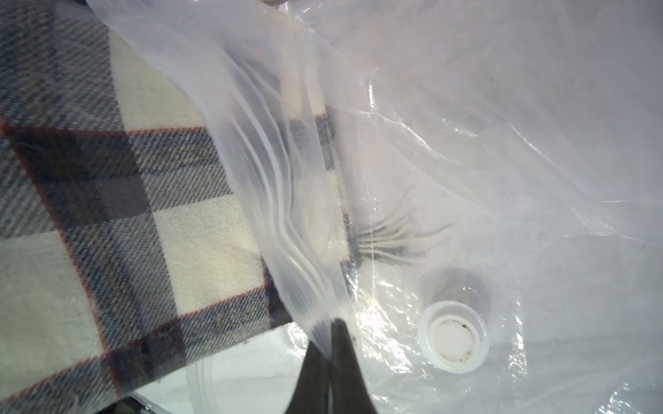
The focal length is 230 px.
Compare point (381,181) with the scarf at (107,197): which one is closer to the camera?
The scarf at (107,197).

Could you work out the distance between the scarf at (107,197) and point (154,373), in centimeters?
About 9.9 cm.

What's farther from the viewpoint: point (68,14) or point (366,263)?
Point (366,263).

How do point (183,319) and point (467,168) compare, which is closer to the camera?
Point (183,319).

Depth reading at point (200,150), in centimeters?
About 15.3 cm.

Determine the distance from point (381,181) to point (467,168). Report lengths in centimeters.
About 7.7 cm.

